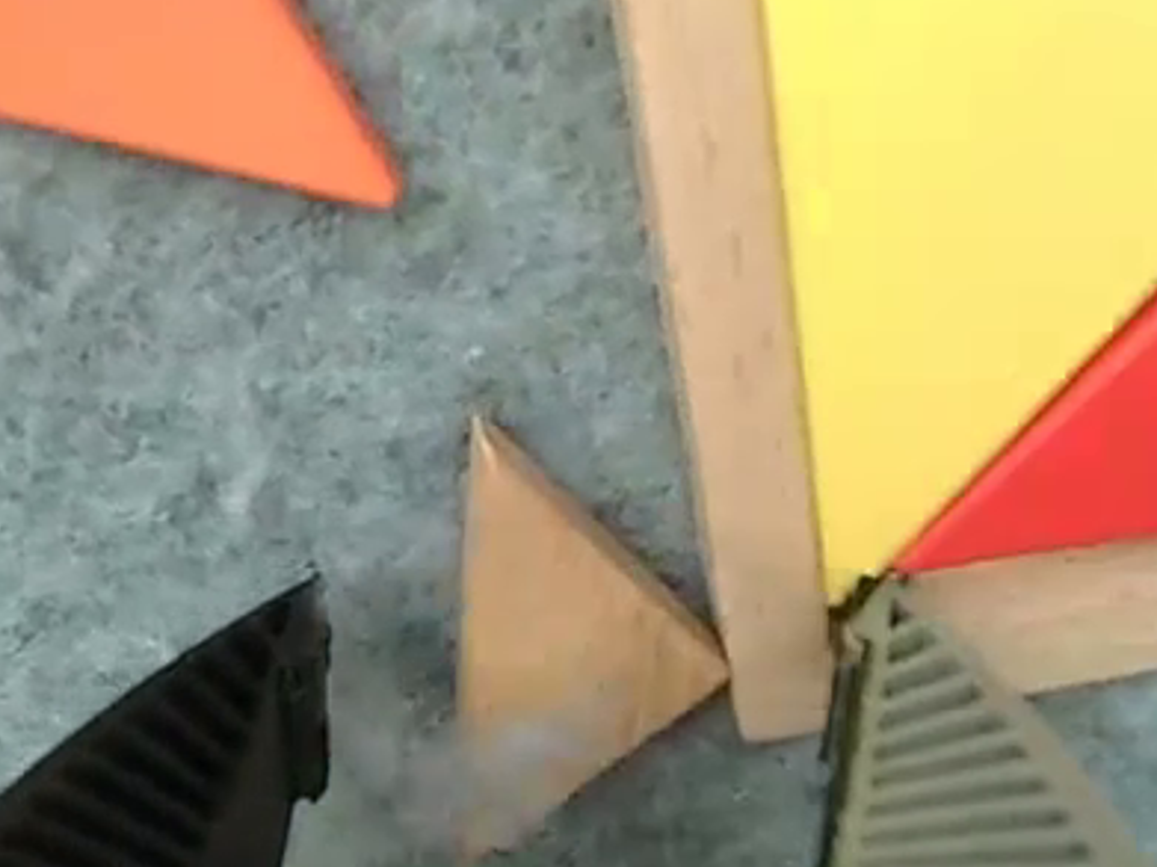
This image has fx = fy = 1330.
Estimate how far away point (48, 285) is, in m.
0.110
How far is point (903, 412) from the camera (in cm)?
10.5
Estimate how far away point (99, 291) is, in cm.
11.0
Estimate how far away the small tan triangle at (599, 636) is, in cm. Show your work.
Real size ≈ 2.3 cm
Endpoints: (460, 636), (714, 636)
Size in pixels = 714 - 460 = 254 px
Depth = focal length × real size / size in pixels = 1330 × 2.3 / 254 = 12.0 cm
